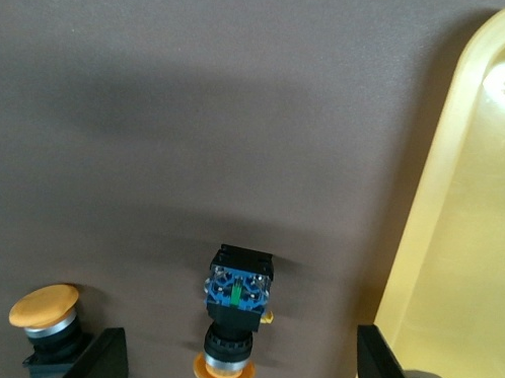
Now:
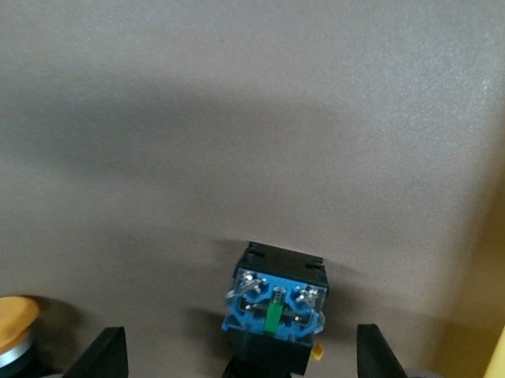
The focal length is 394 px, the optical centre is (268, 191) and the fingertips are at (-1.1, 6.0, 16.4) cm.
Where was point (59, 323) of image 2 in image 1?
[93, 303]
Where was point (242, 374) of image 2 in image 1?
[218, 332]
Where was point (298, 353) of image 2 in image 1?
[253, 318]
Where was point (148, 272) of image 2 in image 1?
[153, 266]
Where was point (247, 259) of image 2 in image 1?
[218, 258]
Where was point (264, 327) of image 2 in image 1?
[230, 301]
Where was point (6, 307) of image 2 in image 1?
[56, 292]
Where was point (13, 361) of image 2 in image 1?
[64, 328]
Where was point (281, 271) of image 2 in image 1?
[240, 265]
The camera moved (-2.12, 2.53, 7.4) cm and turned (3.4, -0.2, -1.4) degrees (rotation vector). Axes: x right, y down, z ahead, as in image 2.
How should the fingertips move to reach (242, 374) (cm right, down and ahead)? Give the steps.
Match in image 1: (218, 332)
Lens distortion: small
Corrected for the turn = (218, 332) rotated by (-3.4, 0.2, 1.4) degrees = (214, 358)
Disparity in x = 214 - 242 = -28 px
Pixels from centre = 214 - 268 = -54 px
Depth = (focal length * move right - pixels from centre * move ahead) / disparity = (394 * (-2.12) - (-54) * 7.4) / (-28) = (-835.28 - (-399.6)) / (-28) = -435.68 / (-28) = 15.6 cm
Right of the camera = (x - centre x) * depth / focal length = (242 - 268) * 15.6 / 394 = -1.0 cm
Down from the camera = (y - centre y) * depth / focal length = (374 - 191) * 15.6 / 394 = 7.2 cm
From the fingertips = (right, down, depth) - fingertips = (-1.0, 7.2, 15.6) - (-1.1, 6.0, 16.4) = (0.1, 1.2, -0.8) cm
Is that point where the fingertips would close? maybe
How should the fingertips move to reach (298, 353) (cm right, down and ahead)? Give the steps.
Match in image 1: (253, 318)
Lens distortion: small
Corrected for the turn = (253, 318) rotated by (-3.4, 0.2, 1.4) degrees = (251, 344)
Disparity in x = 251 - 298 = -47 px
Pixels from centre = 251 - 268 = -17 px
Depth = (focal length * move right - pixels from centre * move ahead) / disparity = (394 * (-2.12) - (-17) * 7.4) / (-47) = (-835.28 - (-125.8)) / (-47) = -709.48 / (-47) = 15.1 cm
Right of the camera = (x - centre x) * depth / focal length = (298 - 268) * 15.1 / 394 = 1.1 cm
Down from the camera = (y - centre y) * depth / focal length = (353 - 191) * 15.1 / 394 = 6.2 cm
From the fingertips = (right, down, depth) - fingertips = (1.1, 6.2, 15.1) - (-1.1, 6.0, 16.4) = (2.2, 0.2, -1.3) cm
Is that point where the fingertips would close? maybe
